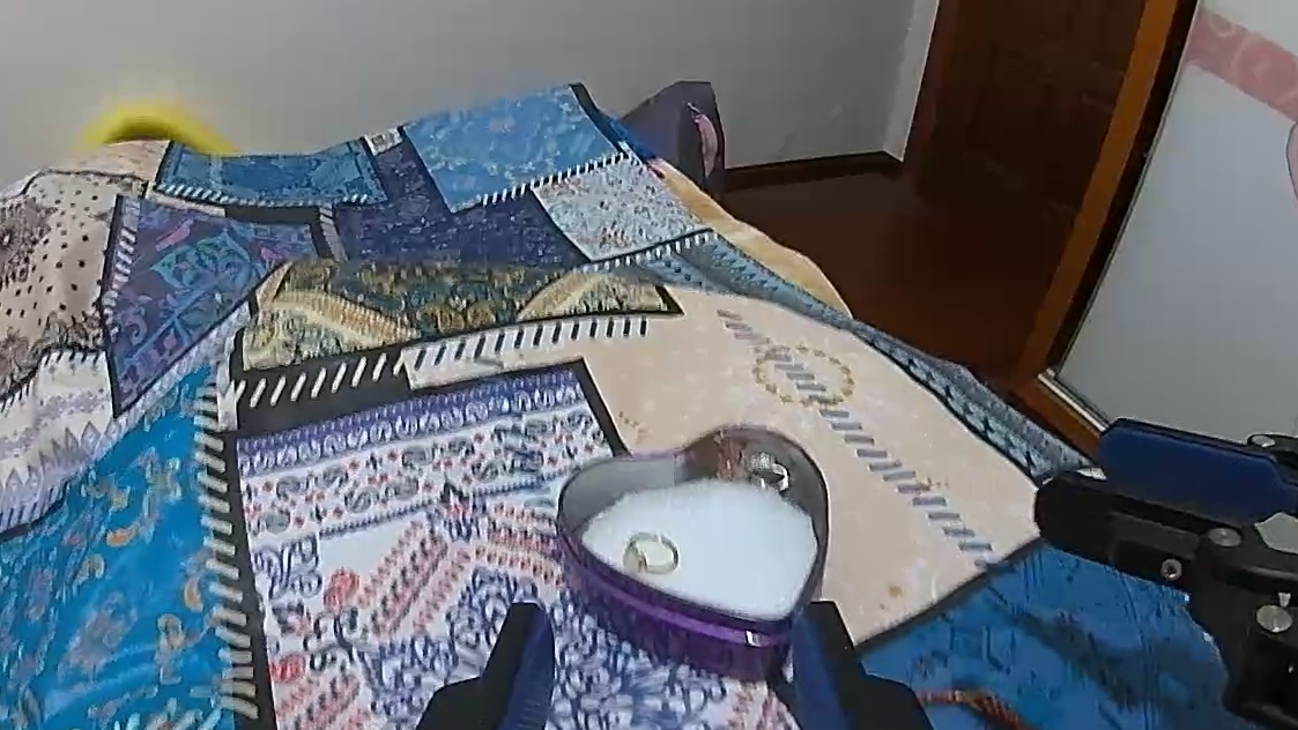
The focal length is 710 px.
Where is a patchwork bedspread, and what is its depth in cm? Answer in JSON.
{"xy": [259, 426], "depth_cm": 27.6}
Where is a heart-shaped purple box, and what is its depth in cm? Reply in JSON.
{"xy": [734, 646], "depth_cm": 22.1}
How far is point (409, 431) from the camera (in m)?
0.296
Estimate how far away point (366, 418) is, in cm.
29.4
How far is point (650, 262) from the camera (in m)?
0.598
